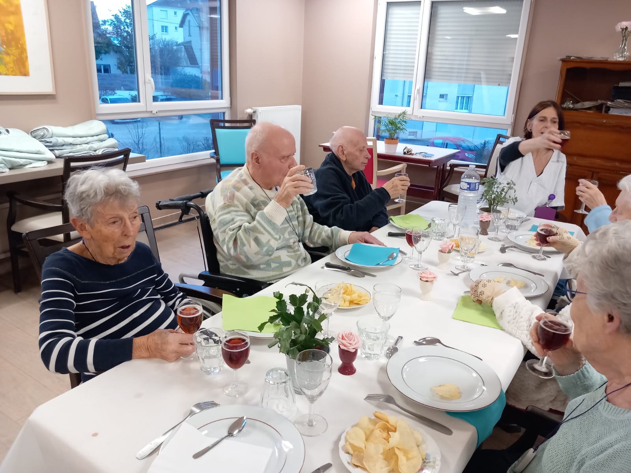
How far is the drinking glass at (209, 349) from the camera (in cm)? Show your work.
Opposite edges: (209, 328), (209, 375)
Actual size ≈ 11.5 cm
Size in pixels = 375 − 328 = 47 px
Focal length ≈ 470 px
Distance from the camera = focal length × actual size ÷ size in pixels = 470 × 11.5 ÷ 47 = 115.0 cm
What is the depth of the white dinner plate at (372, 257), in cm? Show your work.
Opposite edges: (334, 252), (401, 260)
Actual size ≈ 28.2 cm
Size in pixels = √((401 − 334)² + (260 − 252)²) = 67 px
Distance from the camera = focal length × actual size ÷ size in pixels = 470 × 28.2 ÷ 67 = 197.8 cm
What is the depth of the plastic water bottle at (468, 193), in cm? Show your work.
Opposite edges: (469, 165), (467, 227)
Actual size ≈ 34.3 cm
Size in pixels = √((469 − 467)² + (227 − 165)²) = 62 px
Distance from the camera = focal length × actual size ÷ size in pixels = 470 × 34.3 ÷ 62 = 260.0 cm
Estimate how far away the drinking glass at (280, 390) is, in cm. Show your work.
Opposite edges: (280, 367), (280, 414)
Actual size ≈ 10.4 cm
Size in pixels = 414 − 367 = 47 px
Distance from the camera = focal length × actual size ÷ size in pixels = 470 × 10.4 ÷ 47 = 104.0 cm
